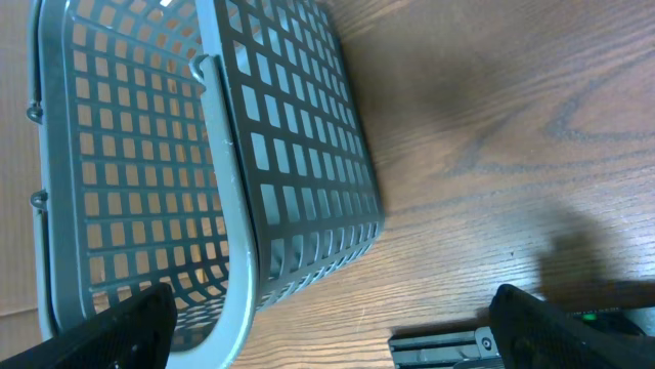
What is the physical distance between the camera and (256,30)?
0.851 ft

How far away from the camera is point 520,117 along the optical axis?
34.1 centimetres

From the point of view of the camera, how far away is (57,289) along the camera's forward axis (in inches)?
9.94

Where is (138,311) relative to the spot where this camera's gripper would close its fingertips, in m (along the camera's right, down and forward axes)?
(-0.045, -0.003, -0.016)

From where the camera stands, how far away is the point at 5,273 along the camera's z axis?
46.7cm

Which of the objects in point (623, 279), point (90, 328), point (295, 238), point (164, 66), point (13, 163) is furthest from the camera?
point (13, 163)

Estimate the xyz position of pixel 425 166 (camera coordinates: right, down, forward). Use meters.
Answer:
(0.112, -0.022, 0.391)

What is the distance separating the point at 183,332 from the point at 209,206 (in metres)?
0.216

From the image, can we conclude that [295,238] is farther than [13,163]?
No

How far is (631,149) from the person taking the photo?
0.959 feet

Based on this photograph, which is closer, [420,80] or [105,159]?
[105,159]

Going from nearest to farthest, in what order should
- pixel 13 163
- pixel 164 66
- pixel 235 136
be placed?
pixel 235 136 → pixel 164 66 → pixel 13 163

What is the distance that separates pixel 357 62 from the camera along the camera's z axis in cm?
44.6

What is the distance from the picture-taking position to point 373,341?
0.418 m

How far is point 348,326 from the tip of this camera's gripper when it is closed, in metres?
0.376

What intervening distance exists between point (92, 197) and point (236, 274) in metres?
0.218

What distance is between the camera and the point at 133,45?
388mm

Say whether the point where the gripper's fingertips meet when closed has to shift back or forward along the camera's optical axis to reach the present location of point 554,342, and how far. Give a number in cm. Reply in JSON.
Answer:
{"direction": "back", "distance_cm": 2.8}

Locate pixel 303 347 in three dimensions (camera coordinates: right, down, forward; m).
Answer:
(-0.038, 0.234, 0.475)

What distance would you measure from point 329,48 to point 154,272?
312 mm

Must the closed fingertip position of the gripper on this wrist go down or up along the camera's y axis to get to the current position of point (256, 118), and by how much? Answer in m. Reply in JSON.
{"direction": "up", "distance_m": 0.076}

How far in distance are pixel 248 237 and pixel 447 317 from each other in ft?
0.976

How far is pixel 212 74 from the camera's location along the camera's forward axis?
0.185 m

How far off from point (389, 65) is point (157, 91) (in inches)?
11.51

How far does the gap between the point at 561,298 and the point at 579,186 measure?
0.358 ft

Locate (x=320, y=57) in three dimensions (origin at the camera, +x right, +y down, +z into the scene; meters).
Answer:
(-0.010, -0.138, 0.362)

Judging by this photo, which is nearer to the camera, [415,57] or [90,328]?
[90,328]
